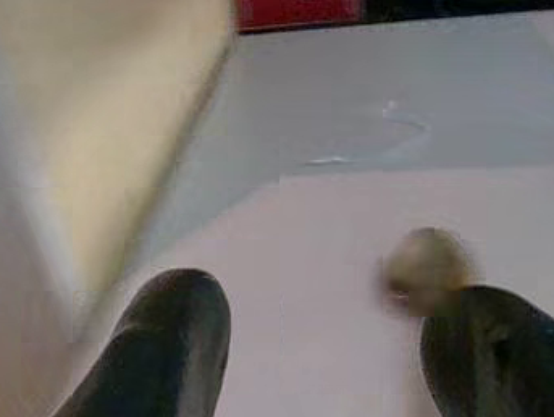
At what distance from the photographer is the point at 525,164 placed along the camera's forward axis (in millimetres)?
392

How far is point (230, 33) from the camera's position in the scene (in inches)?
29.11

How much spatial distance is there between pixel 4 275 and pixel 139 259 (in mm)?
78

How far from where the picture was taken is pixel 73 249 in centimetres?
32.4

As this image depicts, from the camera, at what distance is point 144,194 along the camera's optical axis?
16.87 inches

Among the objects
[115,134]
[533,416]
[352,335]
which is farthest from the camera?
[115,134]

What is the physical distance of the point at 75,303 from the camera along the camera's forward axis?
311 millimetres

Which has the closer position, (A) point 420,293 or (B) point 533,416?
(B) point 533,416

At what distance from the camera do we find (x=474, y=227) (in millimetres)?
335

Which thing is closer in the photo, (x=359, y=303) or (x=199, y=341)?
(x=199, y=341)

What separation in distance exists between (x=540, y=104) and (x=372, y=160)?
143 millimetres

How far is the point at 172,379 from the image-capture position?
6.7 centimetres

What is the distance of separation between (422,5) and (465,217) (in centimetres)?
53.7

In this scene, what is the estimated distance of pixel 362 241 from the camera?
336 mm

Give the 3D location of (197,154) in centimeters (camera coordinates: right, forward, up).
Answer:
(-5.6, 46.5, 3.7)

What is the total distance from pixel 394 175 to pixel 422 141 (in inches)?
2.03

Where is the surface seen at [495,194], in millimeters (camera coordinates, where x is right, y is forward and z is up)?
(122, 364, 7)

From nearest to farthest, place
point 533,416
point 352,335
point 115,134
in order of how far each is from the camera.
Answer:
point 533,416 < point 352,335 < point 115,134

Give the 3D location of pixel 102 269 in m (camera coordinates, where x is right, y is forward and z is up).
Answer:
(-0.093, 0.345, -0.032)

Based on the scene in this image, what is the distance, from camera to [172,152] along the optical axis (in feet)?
1.55

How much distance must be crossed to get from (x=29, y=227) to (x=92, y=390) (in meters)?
0.24

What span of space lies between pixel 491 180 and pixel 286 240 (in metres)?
0.13

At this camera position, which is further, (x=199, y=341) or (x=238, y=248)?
(x=238, y=248)
